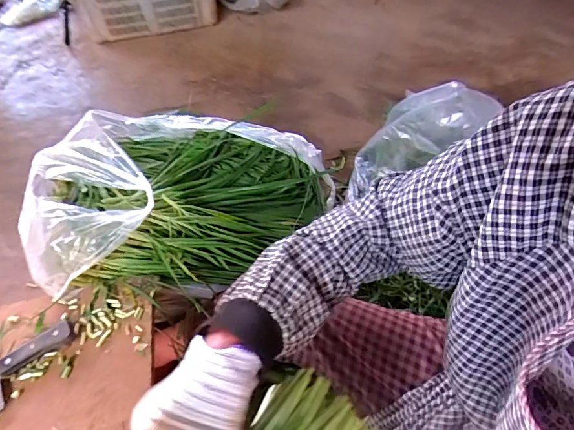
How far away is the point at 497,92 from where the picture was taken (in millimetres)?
1708

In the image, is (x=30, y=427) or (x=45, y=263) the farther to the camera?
(x=45, y=263)

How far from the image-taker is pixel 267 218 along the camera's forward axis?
72.2 centimetres

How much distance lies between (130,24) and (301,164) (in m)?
2.176

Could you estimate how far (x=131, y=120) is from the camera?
2.672 ft

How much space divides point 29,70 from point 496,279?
252.8 cm

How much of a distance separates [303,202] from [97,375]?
0.464 m

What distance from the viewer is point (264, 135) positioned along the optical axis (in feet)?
2.645

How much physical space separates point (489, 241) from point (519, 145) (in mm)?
67

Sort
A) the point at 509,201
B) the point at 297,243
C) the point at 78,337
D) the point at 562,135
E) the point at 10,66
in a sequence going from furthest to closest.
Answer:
the point at 10,66 → the point at 78,337 → the point at 297,243 → the point at 509,201 → the point at 562,135

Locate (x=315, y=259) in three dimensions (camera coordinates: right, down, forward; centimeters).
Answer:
(2.6, 4.2, 35.0)

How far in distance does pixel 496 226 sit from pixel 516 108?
7.6 cm

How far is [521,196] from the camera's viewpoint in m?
0.228

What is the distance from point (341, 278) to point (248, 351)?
123 mm

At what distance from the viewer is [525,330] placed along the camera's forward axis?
28.5cm

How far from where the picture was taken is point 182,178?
742 millimetres

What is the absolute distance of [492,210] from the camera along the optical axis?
0.246 metres

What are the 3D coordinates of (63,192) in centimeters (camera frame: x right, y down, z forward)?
(-44.7, -4.5, 74.8)

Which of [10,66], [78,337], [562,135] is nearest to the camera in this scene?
[562,135]

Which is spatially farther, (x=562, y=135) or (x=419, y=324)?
(x=419, y=324)

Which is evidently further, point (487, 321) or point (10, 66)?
point (10, 66)

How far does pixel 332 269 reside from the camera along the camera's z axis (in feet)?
1.155

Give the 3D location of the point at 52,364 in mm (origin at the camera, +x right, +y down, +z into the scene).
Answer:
(-327, 208, 520)
